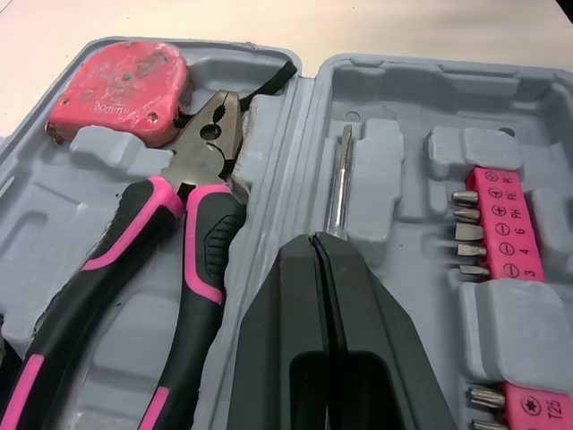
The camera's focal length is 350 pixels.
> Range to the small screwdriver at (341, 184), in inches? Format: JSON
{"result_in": 5.3}
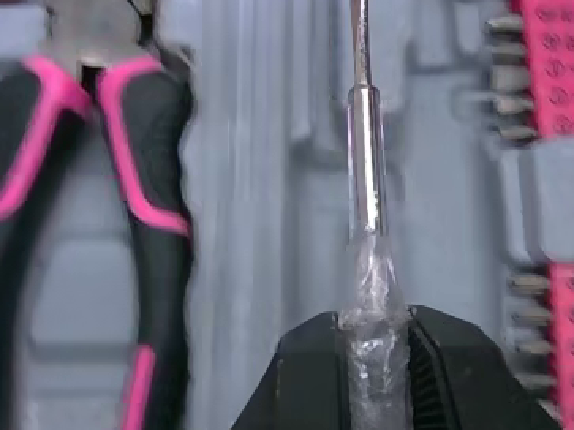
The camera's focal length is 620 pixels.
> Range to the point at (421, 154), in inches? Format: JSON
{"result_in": 6.1}
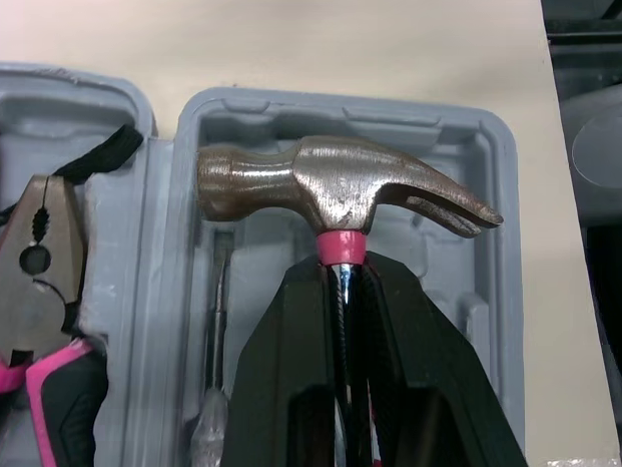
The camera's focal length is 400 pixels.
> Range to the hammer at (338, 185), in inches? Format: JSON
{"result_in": 3.7}
